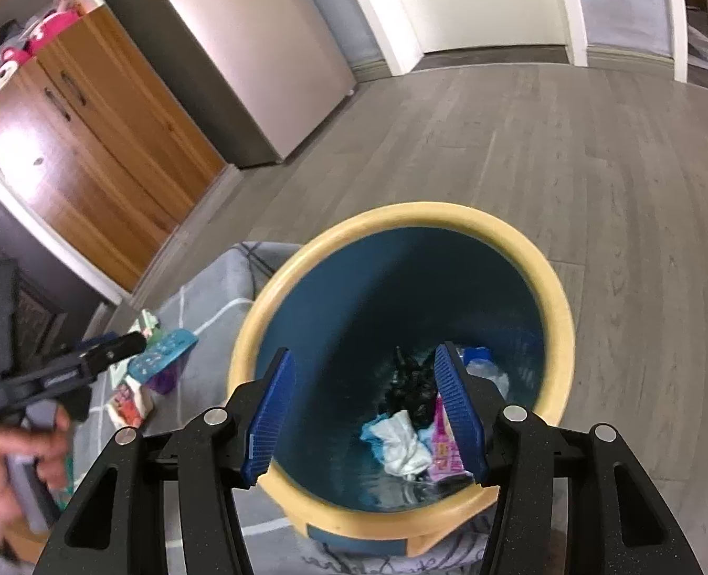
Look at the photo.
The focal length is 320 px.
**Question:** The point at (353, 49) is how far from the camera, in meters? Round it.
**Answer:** 1.11 meters

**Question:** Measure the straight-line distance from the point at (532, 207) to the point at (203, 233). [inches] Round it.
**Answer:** 39 inches

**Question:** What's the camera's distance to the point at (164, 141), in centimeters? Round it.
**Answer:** 86 centimeters

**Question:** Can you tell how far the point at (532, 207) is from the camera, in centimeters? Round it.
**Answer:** 53 centimeters

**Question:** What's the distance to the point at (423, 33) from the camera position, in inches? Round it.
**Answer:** 44 inches

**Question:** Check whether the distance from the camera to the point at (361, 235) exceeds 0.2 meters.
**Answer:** yep

